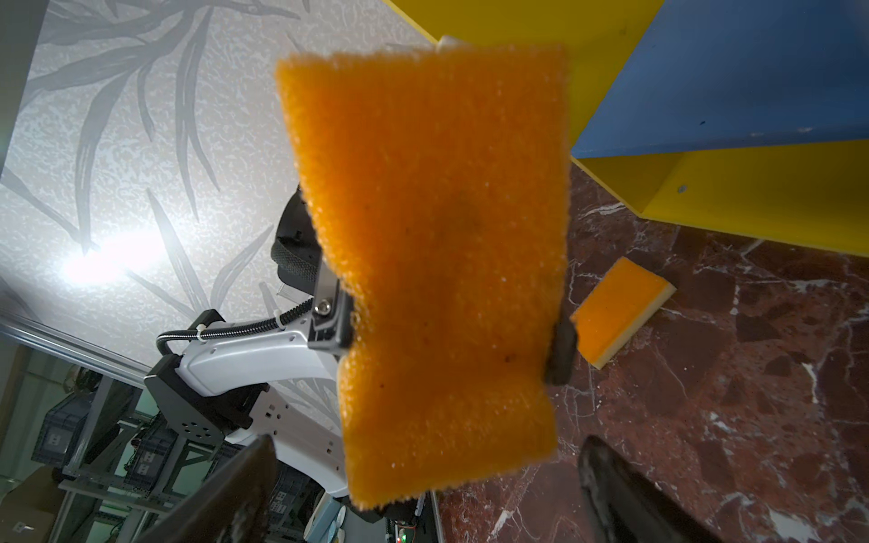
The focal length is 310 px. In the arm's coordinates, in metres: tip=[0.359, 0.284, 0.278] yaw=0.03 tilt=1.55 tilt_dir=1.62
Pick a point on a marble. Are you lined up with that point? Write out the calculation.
Marble: at (728, 400)
Going straight down, the gripper lands at: (426, 447)
Offset right in the picture ≈ 0.044 m
Offset up in the picture ≈ 0.116 m
Picture right, in the arm's axes = (cos(yaw), sin(yaw)) = (cos(0.03), sin(0.03)) = (1.000, 0.030)
Picture up, in the arm's axes = (-sin(yaw), cos(yaw)) = (-0.030, 1.000)
Move = offset right × picture right + offset up × picture up = 0.044 × (1.000, 0.030) + 0.116 × (-0.030, 1.000) = (0.041, 0.117) m
Target = tip + move = (0.359, 0.284) + (0.041, 0.117) = (0.400, 0.401) m
Distance to move = √(0.041² + 0.117²) = 0.124 m
Lined up (within 0.02 m)? 0.124 ≥ 0.02, so no
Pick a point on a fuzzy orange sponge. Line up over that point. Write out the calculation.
Fuzzy orange sponge: at (430, 138)
Going straight down, the gripper lands at: (426, 447)
Offset right in the picture ≈ 0.068 m
Offset up in the picture ≈ 0.013 m
Picture right, in the arm's axes = (cos(yaw), sin(yaw)) = (cos(0.03), sin(0.03)) = (1.000, 0.030)
Picture up, in the arm's axes = (-sin(yaw), cos(yaw)) = (-0.030, 1.000)
Move = offset right × picture right + offset up × picture up = 0.068 × (1.000, 0.030) + 0.013 × (-0.030, 1.000) = (0.068, 0.015) m
Target = tip + move = (0.359, 0.284) + (0.068, 0.015) = (0.427, 0.299) m
Distance to move = √(0.068² + 0.015²) = 0.070 m
Lined up before the move (within 0.02 m)? 0.070 ≥ 0.02, so no
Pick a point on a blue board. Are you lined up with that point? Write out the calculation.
Blue board: at (740, 72)
Going straight down, the gripper lands at: (426, 447)
Offset right in the picture ≈ 0.207 m
Offset up in the picture ≈ 0.187 m
Picture right, in the arm's axes = (cos(yaw), sin(yaw)) = (cos(0.03), sin(0.03)) = (1.000, 0.030)
Picture up, in the arm's axes = (-sin(yaw), cos(yaw)) = (-0.030, 1.000)
Move = offset right × picture right + offset up × picture up = 0.207 × (1.000, 0.030) + 0.187 × (-0.030, 1.000) = (0.201, 0.193) m
Target = tip + move = (0.359, 0.284) + (0.201, 0.193) = (0.560, 0.477) m
Distance to move = √(0.201² + 0.193²) = 0.279 m
Lined up (within 0.02 m)? 0.279 ≥ 0.02, so no
